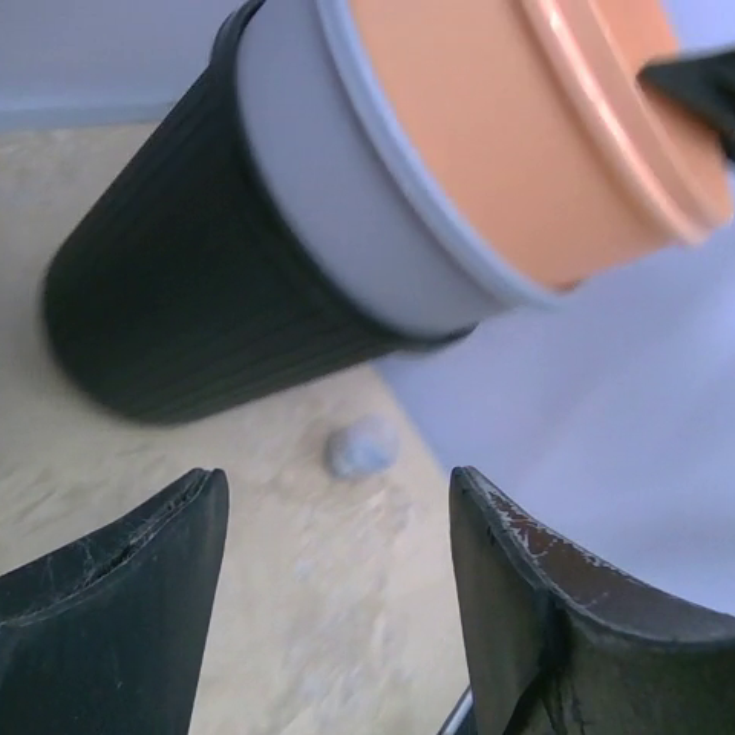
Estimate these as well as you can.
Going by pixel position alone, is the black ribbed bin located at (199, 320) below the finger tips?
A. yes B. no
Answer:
B
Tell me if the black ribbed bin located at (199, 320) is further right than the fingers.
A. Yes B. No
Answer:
B
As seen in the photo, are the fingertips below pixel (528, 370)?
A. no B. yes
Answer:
B
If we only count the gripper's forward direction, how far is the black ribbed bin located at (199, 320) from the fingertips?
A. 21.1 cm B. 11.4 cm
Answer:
A
